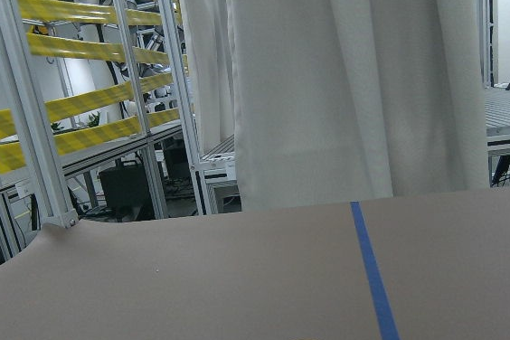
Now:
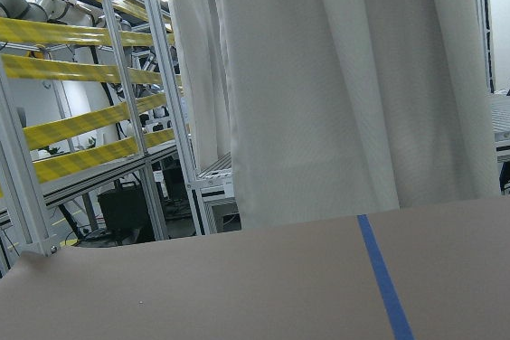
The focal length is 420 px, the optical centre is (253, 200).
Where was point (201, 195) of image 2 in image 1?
[204, 177]
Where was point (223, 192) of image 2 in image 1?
[226, 174]
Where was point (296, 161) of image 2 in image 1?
[296, 148]
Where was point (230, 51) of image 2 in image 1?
[237, 39]
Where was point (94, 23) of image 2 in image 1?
[100, 1]
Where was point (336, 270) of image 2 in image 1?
[329, 249]
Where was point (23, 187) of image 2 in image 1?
[47, 164]
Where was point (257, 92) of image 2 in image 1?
[262, 80]
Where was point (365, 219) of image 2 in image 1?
[357, 205]
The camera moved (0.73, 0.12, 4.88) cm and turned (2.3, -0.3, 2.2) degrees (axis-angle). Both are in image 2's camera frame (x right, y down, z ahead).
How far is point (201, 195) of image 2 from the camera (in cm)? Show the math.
Match in image 1: (204, 177)
Lens distortion: small
Corrected for the turn = (204, 177) rotated by (-2.3, 0.3, -2.2) degrees = (206, 196)
Shift in x = 206 - 201 = 5 px, too small to triangulate
Depth by eye ~ 109.8 cm
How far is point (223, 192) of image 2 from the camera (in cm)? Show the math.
Match in image 1: (226, 174)
Lens distortion: small
Corrected for the turn = (226, 174) rotated by (-2.3, 0.3, -2.2) degrees = (228, 192)
Shift in x = 228 - 223 = 5 px, too small to triangulate
Depth by eye ~ 109.0 cm
